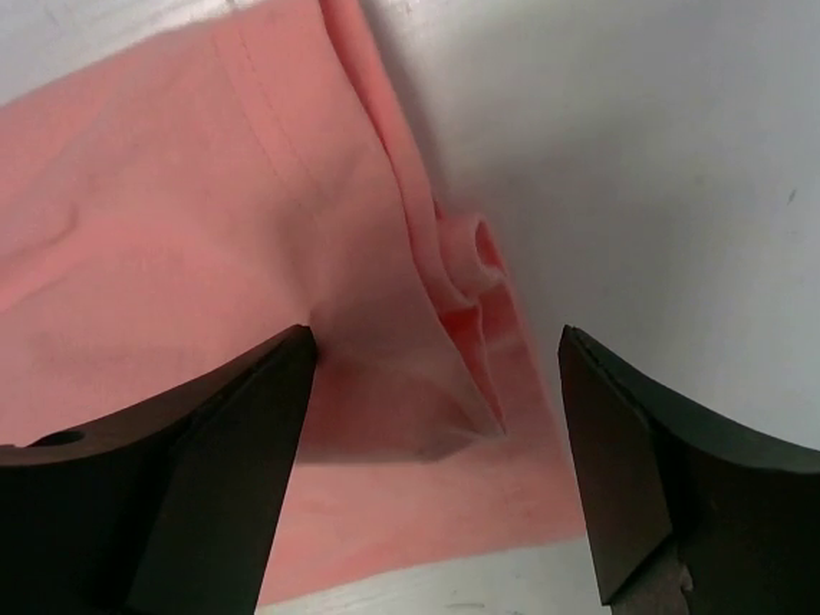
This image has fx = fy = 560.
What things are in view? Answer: A folded pink cloth and two gripper fingers
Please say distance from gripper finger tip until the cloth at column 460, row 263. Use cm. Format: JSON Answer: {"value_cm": 2}
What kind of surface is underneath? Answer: A plain whitish surface
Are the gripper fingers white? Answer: No, they're black
